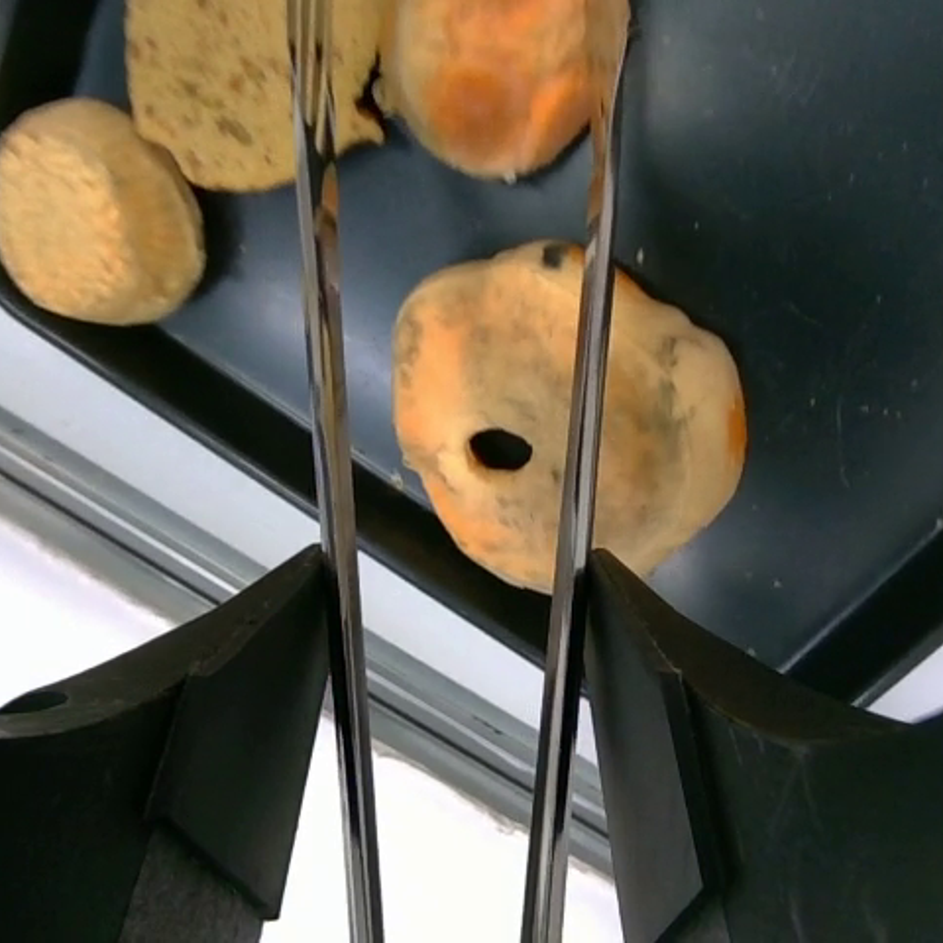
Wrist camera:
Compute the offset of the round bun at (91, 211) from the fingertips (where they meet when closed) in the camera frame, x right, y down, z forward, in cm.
(-11.0, -9.3, 7.4)

